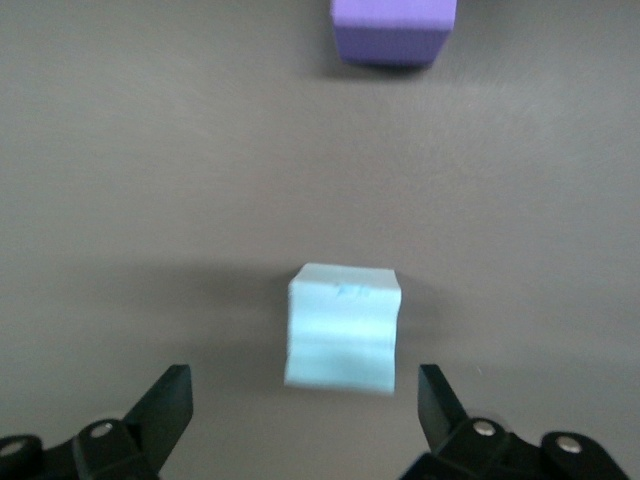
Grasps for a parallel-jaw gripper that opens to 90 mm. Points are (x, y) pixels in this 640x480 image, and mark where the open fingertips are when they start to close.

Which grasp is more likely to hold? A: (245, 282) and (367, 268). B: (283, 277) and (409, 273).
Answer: B

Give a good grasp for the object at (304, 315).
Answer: [[278, 315], [410, 322]]

